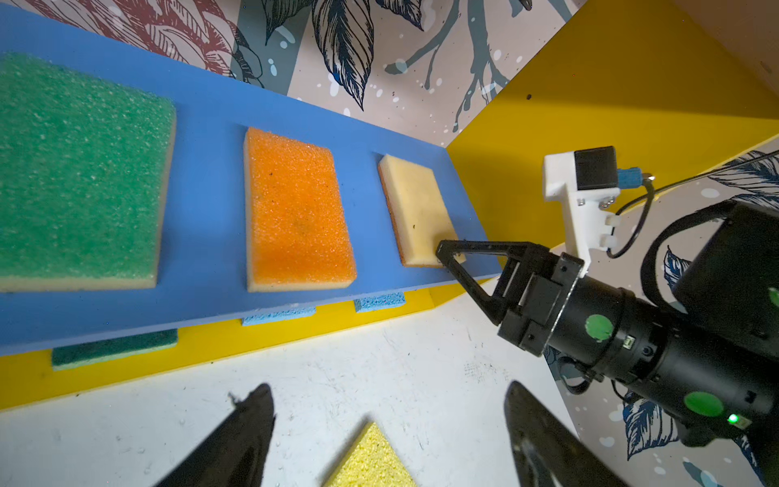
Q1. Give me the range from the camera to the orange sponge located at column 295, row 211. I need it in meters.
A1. Close to 0.193 meters.

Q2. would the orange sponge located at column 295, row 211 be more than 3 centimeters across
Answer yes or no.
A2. yes

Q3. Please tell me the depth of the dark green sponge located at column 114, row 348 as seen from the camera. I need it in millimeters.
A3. Roughly 205 millimeters from the viewpoint.

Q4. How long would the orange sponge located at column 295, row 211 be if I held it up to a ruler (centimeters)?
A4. About 11.7 centimeters.

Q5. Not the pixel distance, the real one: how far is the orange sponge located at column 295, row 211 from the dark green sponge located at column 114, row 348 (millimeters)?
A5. It's about 170 millimeters.

